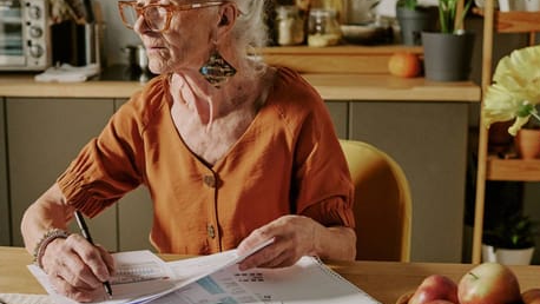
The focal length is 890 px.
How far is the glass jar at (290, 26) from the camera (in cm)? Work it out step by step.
Endpoints: (290, 5), (290, 45)
Physical span ~ 14.7 cm
Span in the image = 45 - 5 = 40 px
Depth = focal length * physical span / span in the image = 890 * 14.7 / 40 = 327.1 cm
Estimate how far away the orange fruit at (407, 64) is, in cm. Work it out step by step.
Endpoints: (387, 64), (422, 64)
Physical span ~ 12.4 cm
Span in the image = 422 - 387 = 35 px
Depth = focal length * physical span / span in the image = 890 * 12.4 / 35 = 315.3 cm
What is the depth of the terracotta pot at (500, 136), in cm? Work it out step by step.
Endpoints: (500, 122), (500, 154)
Physical span ~ 11.0 cm
Span in the image = 154 - 122 = 32 px
Depth = focal length * physical span / span in the image = 890 * 11.0 / 32 = 305.9 cm
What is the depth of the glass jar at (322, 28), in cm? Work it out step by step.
Endpoints: (324, 9), (324, 47)
Physical span ~ 14.2 cm
Span in the image = 47 - 9 = 38 px
Depth = focal length * physical span / span in the image = 890 * 14.2 / 38 = 332.6 cm
